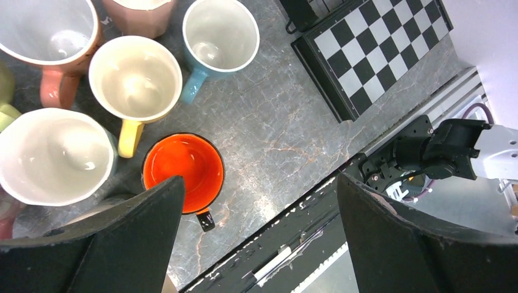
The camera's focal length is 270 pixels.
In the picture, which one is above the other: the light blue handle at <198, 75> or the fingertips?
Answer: the light blue handle at <198, 75>
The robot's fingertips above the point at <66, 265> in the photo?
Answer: yes
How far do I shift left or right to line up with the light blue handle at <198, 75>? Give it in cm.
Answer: 6.6 cm left
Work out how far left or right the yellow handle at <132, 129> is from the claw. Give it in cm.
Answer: 12.4 cm left
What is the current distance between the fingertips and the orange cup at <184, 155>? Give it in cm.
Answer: approximately 20.6 cm
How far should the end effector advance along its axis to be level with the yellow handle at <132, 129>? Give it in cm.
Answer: approximately 9.6 cm
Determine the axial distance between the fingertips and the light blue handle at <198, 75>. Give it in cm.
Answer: approximately 16.0 cm
